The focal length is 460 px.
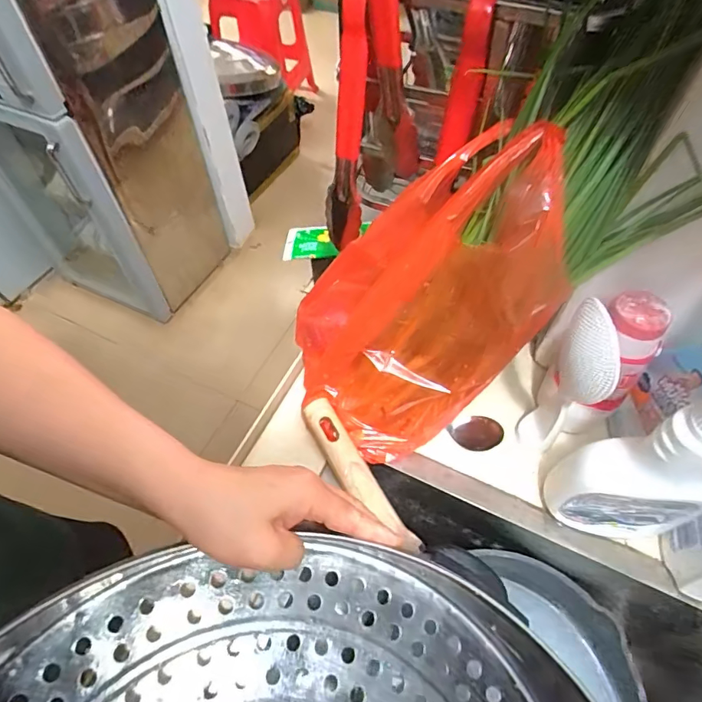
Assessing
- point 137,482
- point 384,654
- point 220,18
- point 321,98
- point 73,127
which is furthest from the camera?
point 321,98

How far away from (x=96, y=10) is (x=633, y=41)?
8.592 feet

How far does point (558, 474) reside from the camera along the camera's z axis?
1.292 feet

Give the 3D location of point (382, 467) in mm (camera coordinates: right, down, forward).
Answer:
(32, 117, 464)

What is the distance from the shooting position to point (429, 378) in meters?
0.40

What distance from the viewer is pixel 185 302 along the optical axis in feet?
5.75

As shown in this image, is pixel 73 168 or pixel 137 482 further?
pixel 73 168

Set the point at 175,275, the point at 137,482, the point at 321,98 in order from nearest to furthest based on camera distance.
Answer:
the point at 137,482, the point at 175,275, the point at 321,98

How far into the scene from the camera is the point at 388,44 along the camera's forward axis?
330 mm

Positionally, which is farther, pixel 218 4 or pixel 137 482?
pixel 218 4

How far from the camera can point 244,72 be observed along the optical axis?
1699 mm

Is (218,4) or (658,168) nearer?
(658,168)

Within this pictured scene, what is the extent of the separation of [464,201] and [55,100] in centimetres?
98.4

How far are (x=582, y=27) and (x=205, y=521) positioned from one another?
39.0 centimetres

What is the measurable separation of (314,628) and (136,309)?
1521mm

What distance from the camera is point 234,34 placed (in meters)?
2.11

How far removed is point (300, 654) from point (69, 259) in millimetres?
1666

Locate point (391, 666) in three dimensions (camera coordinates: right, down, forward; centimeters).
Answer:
(3.3, 25.6, 37.6)

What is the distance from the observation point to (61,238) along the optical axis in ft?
5.39

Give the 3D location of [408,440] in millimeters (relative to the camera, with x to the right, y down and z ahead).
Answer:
(55, 86, 447)

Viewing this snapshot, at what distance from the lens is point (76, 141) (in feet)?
3.38

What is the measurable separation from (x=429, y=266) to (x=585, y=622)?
0.40m

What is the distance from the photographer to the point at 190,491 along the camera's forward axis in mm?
277
